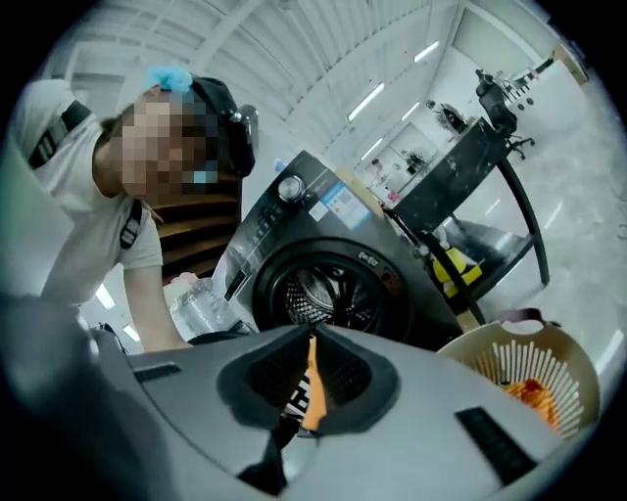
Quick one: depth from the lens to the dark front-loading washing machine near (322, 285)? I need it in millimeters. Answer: 876mm
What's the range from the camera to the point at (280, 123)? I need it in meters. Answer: 1.869m
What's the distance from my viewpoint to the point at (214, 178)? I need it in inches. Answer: 55.0in
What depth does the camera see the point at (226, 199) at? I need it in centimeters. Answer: 164.5cm
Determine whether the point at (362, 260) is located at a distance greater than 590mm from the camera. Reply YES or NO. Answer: NO
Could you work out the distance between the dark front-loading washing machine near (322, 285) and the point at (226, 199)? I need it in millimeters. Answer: 1646mm
